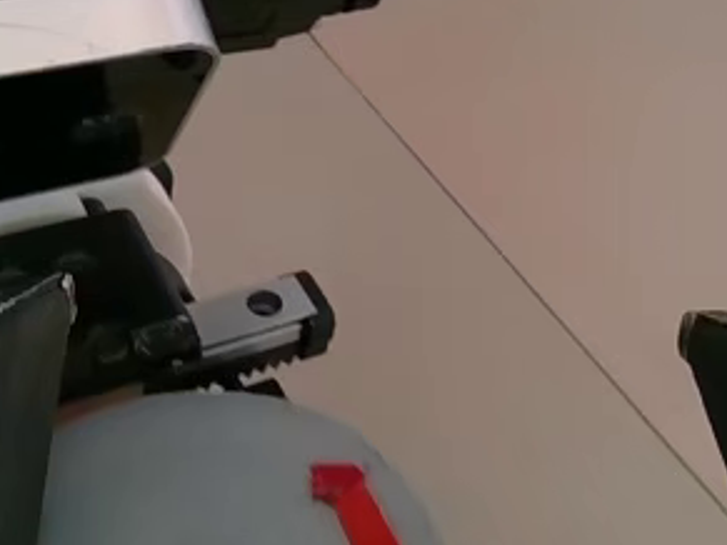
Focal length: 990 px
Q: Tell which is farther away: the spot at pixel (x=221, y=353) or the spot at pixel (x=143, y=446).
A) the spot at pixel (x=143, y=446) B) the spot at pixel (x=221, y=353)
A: B
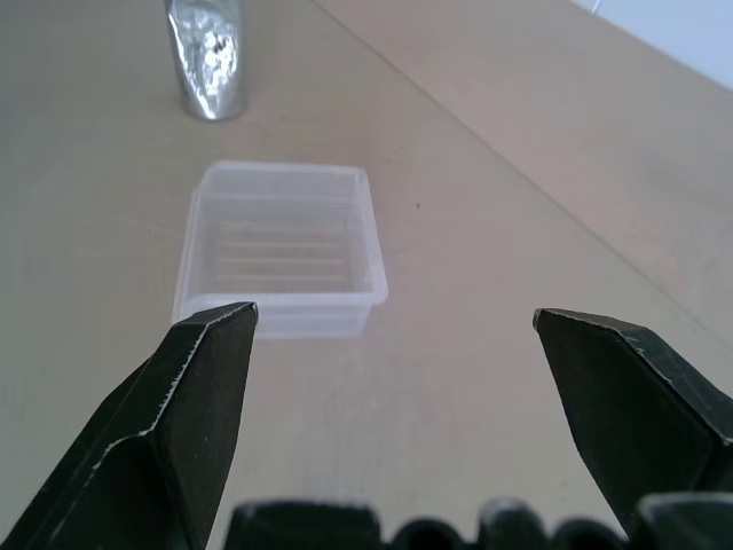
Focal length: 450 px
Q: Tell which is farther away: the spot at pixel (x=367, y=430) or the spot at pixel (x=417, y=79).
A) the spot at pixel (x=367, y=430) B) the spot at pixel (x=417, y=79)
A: B
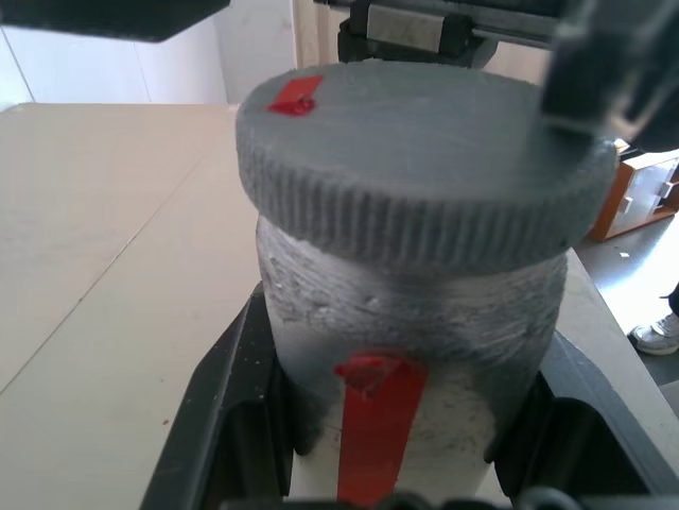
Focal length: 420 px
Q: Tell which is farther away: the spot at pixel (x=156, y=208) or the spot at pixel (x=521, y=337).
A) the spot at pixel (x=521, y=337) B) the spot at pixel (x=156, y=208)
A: B
